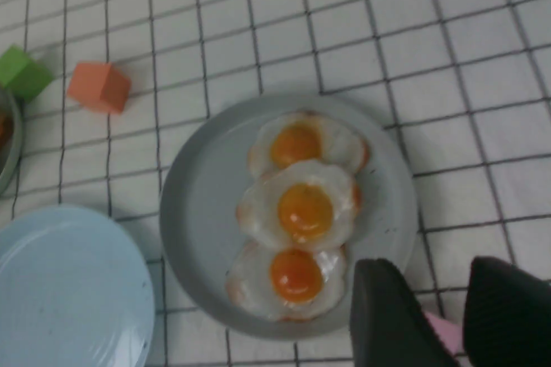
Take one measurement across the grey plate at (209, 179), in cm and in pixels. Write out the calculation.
Actual size: about 17.8 cm
Edges: (197, 304), (375, 122)
Apparent size = sqrt((375 - 197)^2 + (304 - 122)^2) = 255 px
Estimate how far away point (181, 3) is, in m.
0.469
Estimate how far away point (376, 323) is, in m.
0.084
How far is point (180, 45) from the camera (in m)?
0.453
